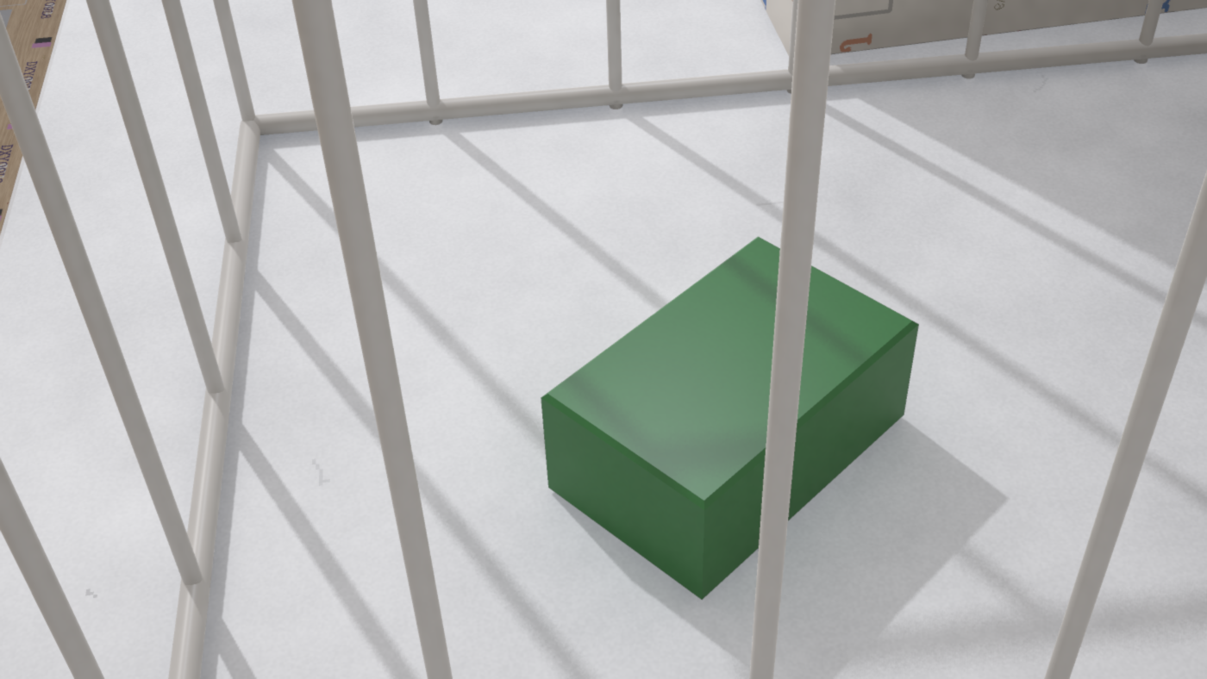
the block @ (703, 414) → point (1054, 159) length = 0.141 meters
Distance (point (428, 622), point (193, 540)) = 0.087 meters
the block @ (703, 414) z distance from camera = 0.250 meters
